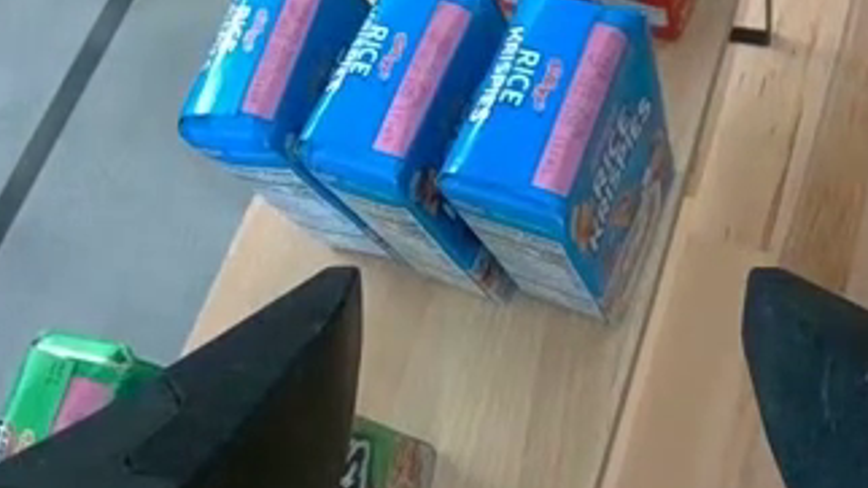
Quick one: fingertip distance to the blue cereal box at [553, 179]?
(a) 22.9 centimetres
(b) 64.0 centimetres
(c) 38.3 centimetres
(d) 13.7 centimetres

d

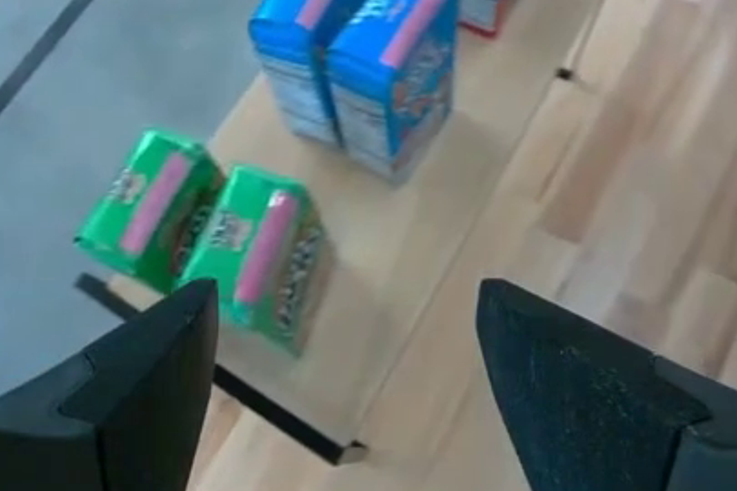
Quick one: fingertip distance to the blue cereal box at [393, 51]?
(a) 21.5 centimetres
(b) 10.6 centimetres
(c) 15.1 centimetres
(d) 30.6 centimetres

a

